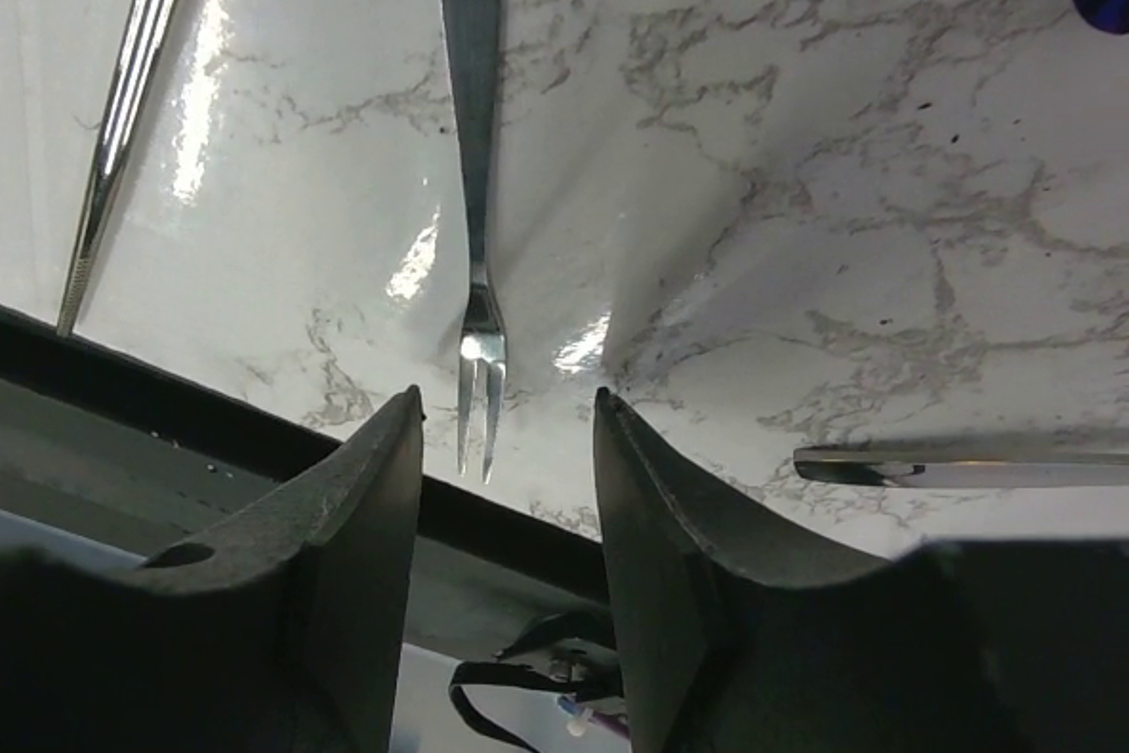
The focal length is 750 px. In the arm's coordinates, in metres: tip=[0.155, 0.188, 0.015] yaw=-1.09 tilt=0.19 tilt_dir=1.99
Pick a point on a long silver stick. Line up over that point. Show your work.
Long silver stick: pixel (138, 77)
Where the gripper would land: (513, 374)
Gap right in the picture ~ -0.056 m
Gap up in the picture ~ 0.065 m
Picture right, in the arm's axes = (cos(yaw), sin(yaw)) = (cos(-1.09), sin(-1.09)) = (0.462, -0.887)
Picture up, in the arm's axes = (-sin(yaw), cos(yaw)) = (0.887, 0.462)
Move = gap right * picture right + gap up * picture up = -0.056 * (0.462, -0.887) + 0.065 * (0.887, 0.462) = (0.032, 0.080) m
Goal = tip + move = (0.155, 0.188) + (0.032, 0.080) = (0.187, 0.268) m
Distance to move = sqrt(0.032**2 + 0.080**2) = 0.086 m
Lined up already (within 0.02 m)? 0.086 >= 0.02, so no
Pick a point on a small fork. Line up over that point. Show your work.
Small fork: pixel (468, 96)
Where the gripper would land: (513, 374)
Gap right in the picture ~ -0.005 m
Gap up in the picture ~ 0.068 m
Picture right, in the arm's axes = (cos(yaw), sin(yaw)) = (cos(-1.09), sin(-1.09)) = (0.462, -0.887)
Picture up, in the arm's axes = (-sin(yaw), cos(yaw)) = (0.887, 0.462)
Move = gap right * picture right + gap up * picture up = -0.005 * (0.462, -0.887) + 0.068 * (0.887, 0.462) = (0.058, 0.036) m
Goal = tip + move = (0.155, 0.188) + (0.058, 0.036) = (0.213, 0.224) m
Distance to move = sqrt(0.058**2 + 0.036**2) = 0.068 m
Lined up already (within 0.02 m)? 0.068 >= 0.02, so no
